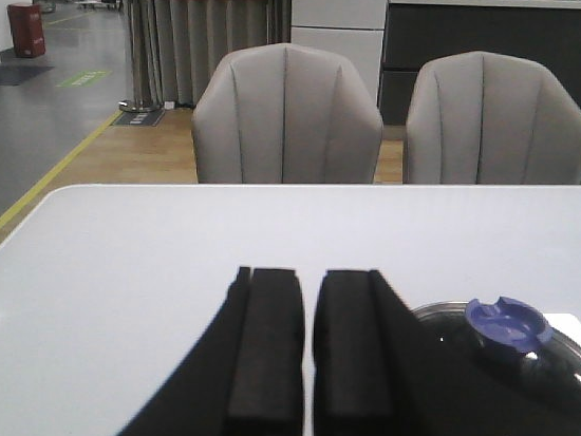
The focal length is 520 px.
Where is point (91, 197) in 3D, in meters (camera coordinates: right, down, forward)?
(-0.324, -0.034, 0.862)

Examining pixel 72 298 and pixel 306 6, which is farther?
pixel 306 6

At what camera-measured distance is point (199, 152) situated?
127.5 centimetres

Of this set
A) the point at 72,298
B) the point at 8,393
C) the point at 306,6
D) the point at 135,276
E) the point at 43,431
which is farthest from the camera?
the point at 306,6

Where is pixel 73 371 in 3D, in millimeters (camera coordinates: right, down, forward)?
(-207, 145, 519)

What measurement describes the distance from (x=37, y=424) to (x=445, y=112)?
1.145 meters

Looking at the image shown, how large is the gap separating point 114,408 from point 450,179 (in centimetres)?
111.0

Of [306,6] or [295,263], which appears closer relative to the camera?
[295,263]

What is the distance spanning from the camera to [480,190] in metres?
0.927

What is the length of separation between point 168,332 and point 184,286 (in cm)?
8.5

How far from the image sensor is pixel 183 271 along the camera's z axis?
26.60 inches

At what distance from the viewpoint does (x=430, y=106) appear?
4.202 feet

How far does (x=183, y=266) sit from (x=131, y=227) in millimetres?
139

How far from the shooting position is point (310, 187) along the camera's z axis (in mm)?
920

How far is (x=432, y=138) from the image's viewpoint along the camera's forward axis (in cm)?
129.0

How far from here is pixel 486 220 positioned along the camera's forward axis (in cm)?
82.2

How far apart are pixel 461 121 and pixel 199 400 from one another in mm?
1377

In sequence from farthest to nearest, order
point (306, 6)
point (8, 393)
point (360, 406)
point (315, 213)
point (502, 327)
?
point (306, 6)
point (315, 213)
point (8, 393)
point (502, 327)
point (360, 406)

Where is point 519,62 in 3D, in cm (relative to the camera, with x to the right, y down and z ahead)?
(61.1, -41.4, 134.7)

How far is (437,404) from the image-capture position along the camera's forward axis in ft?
0.222

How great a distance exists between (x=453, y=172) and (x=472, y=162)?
0.203 ft

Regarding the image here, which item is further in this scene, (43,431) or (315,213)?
(315,213)

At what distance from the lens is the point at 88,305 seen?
60.9 centimetres
